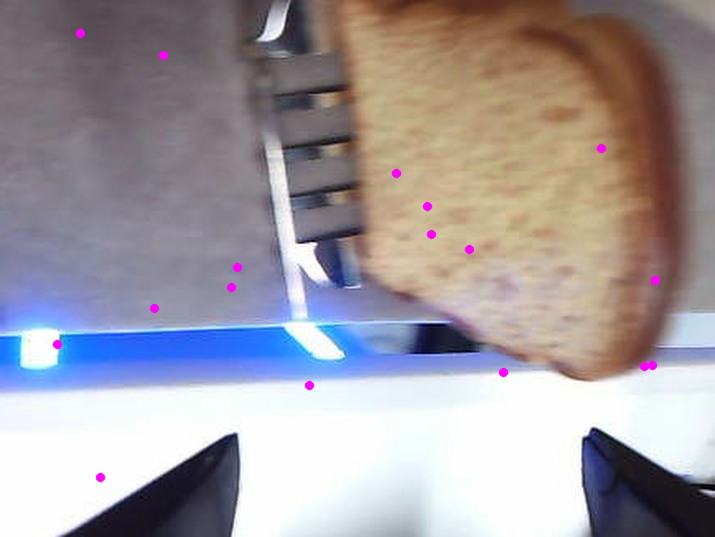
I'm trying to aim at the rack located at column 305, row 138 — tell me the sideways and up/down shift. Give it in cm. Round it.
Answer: left: 4 centimeters, then up: 3 centimeters
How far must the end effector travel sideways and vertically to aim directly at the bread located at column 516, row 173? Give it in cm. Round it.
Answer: right: 3 centimeters, then up: 3 centimeters
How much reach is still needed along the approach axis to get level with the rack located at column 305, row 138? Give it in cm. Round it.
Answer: ~17 centimeters
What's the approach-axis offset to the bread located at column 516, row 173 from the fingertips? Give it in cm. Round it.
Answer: ~10 centimeters
